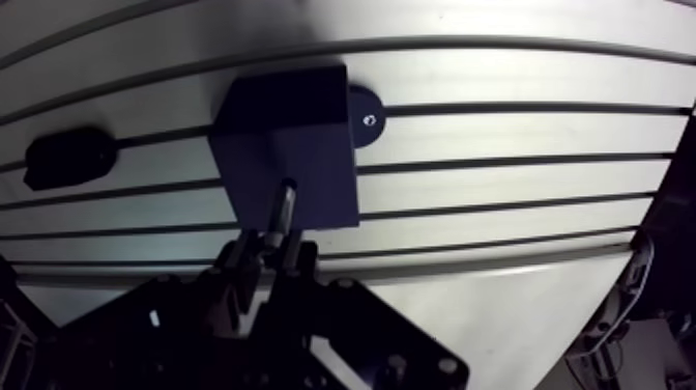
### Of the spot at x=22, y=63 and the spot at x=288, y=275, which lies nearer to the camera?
The spot at x=288, y=275.

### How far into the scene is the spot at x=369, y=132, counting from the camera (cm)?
26.2 cm.

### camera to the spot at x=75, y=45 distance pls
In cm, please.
21.7 cm.

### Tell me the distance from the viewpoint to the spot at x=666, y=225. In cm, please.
179.7 cm.

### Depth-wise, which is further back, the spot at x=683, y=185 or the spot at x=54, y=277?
The spot at x=683, y=185.

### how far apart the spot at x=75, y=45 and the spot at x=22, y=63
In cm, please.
6.1 cm.

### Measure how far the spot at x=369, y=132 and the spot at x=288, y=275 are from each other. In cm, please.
15.1 cm.

